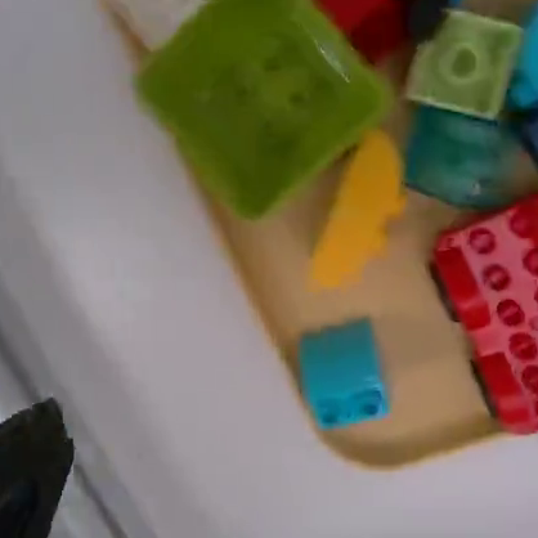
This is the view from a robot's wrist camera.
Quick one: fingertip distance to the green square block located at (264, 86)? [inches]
5.3

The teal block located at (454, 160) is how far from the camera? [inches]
7.4

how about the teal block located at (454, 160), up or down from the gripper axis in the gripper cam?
up

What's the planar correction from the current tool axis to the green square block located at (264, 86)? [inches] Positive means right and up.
-0.7, 1.7

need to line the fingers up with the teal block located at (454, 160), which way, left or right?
right

